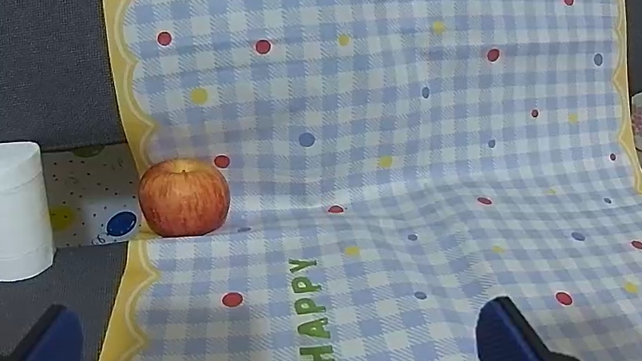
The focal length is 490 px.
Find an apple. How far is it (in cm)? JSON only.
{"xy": [184, 195], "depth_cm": 41.8}
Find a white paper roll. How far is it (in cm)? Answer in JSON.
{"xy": [1, 177], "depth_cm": 34.8}
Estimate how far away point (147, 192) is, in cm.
42.4
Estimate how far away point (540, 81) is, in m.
0.494
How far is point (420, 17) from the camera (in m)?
0.447
